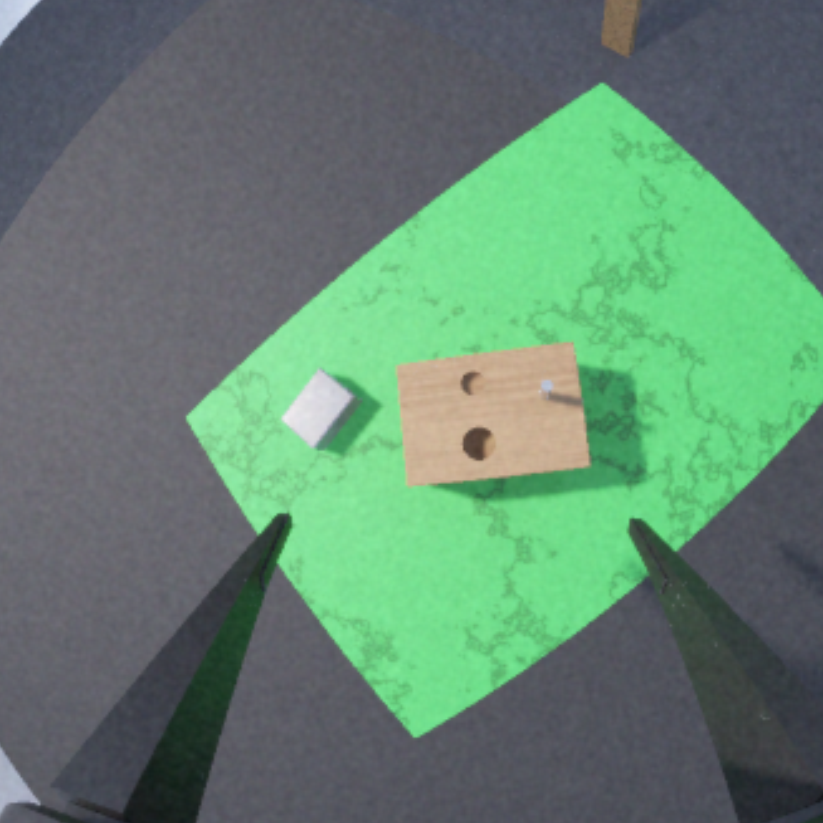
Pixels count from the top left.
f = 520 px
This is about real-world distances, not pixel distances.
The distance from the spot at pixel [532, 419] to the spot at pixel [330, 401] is 11.5 cm.
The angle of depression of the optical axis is 76°.
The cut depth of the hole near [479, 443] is 1.2 cm.
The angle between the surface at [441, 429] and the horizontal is 0°.
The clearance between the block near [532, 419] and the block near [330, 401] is 3.2 cm.
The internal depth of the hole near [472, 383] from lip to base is 0.5 cm.
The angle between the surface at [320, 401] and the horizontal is 0°.
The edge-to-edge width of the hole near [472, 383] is 1.2 cm.
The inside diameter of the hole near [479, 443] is 1.6 cm.
